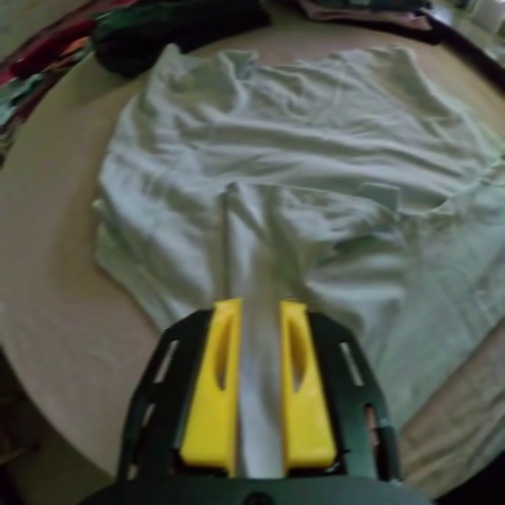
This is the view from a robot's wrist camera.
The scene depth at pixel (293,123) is 276 mm.
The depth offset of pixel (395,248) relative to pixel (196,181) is -34 mm.
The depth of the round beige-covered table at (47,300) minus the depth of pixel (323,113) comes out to -66 mm.
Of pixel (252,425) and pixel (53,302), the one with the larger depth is pixel (53,302).
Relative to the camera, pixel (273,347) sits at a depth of 186 mm.
